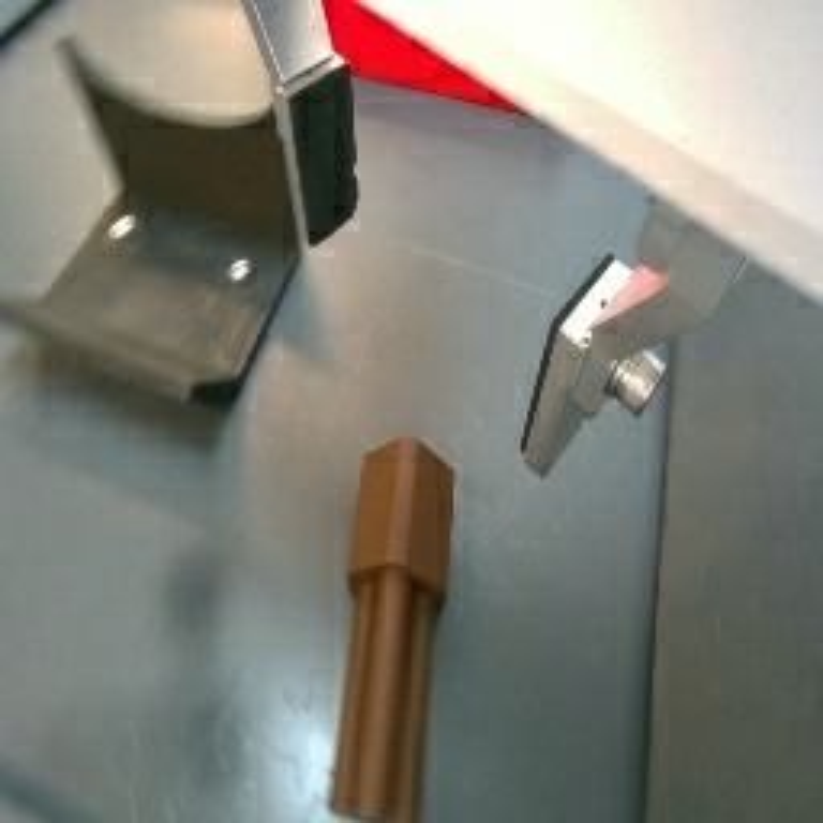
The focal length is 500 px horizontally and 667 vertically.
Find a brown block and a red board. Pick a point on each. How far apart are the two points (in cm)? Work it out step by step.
Brown block: at (400, 564), depth ≈ 18.0 cm
Red board: at (374, 49), depth ≈ 35.1 cm
Gap in the image plane ≈ 23.3 cm
Depth gap = 35.1 - 18.0 = 17.1 cm
Total distance = √(gap in the image plane² + depth gap²) = √(23.3² + 17.1²) = 28.9 cm
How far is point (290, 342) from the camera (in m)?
0.27
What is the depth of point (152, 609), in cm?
20.9
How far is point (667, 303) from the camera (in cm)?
8.1
